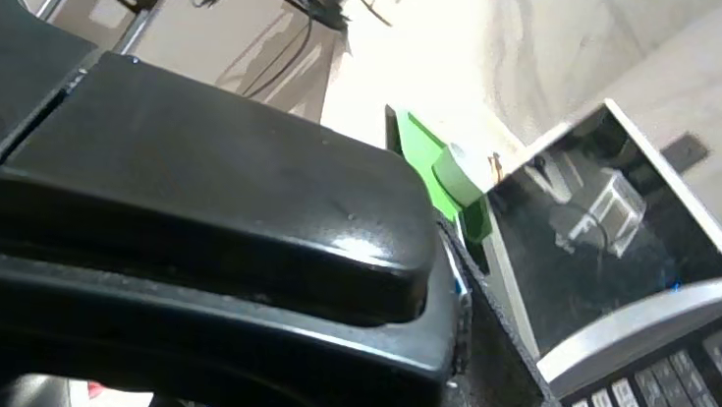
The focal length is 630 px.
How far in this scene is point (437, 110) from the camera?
1405 millimetres

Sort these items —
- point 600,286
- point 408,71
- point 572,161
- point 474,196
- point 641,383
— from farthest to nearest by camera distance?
point 408,71
point 474,196
point 572,161
point 600,286
point 641,383

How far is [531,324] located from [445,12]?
1.01 metres

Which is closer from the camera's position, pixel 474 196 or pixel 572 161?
pixel 572 161

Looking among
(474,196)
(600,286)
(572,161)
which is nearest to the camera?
(600,286)

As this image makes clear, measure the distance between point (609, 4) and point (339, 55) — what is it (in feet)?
2.27

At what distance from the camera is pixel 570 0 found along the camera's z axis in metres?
1.50

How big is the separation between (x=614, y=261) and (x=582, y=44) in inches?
39.32

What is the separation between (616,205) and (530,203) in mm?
131

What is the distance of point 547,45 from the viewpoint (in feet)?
5.09

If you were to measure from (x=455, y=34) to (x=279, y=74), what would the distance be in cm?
42.7

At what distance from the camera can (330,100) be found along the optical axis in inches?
38.87

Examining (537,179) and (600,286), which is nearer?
(600,286)

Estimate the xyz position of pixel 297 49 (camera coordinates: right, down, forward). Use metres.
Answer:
(-0.139, -0.326, 1.384)

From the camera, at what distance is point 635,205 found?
2.320 ft

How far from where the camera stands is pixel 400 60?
1440 millimetres

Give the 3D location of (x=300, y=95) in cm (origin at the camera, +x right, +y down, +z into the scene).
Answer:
(-12.7, -21.8, 132.4)

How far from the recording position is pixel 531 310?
71.5cm

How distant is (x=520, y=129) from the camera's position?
1.66 meters

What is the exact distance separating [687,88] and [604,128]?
0.67 metres

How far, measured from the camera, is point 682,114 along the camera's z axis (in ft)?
4.41

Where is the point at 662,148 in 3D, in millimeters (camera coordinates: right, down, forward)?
(575, -102, 1316)

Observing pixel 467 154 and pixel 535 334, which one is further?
pixel 467 154
